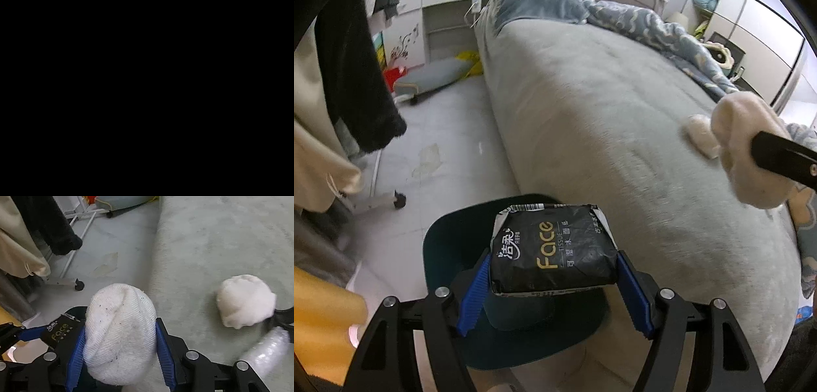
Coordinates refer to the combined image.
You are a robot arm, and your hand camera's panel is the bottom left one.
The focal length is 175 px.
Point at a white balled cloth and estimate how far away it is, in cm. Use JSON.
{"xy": [120, 335], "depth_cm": 9.2}
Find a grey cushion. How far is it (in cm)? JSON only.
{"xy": [127, 196], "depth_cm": 117.3}
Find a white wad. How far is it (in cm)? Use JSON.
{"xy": [245, 304], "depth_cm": 13.7}
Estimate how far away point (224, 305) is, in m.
0.157
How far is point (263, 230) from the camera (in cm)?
24.1
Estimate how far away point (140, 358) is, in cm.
9.3
